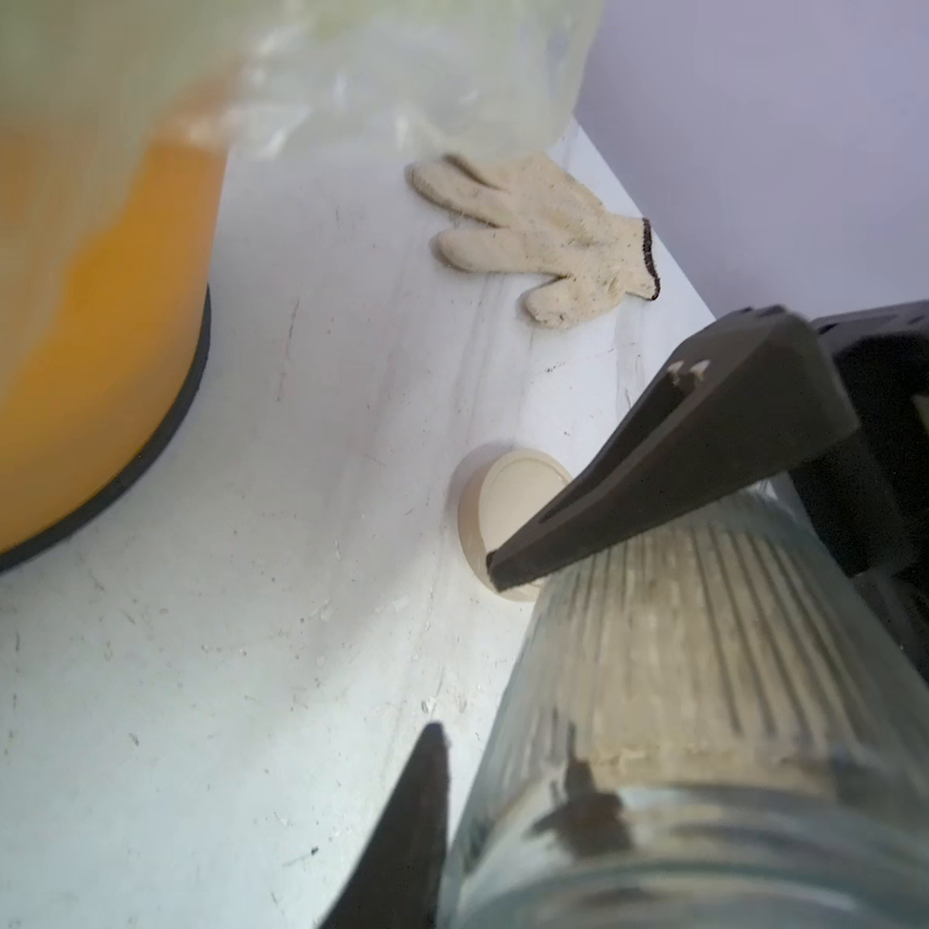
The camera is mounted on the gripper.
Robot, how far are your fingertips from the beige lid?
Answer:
Roughly 0.206 meters.
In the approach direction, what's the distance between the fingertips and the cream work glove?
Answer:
Roughly 0.362 meters.
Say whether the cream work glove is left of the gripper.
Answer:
Nope.
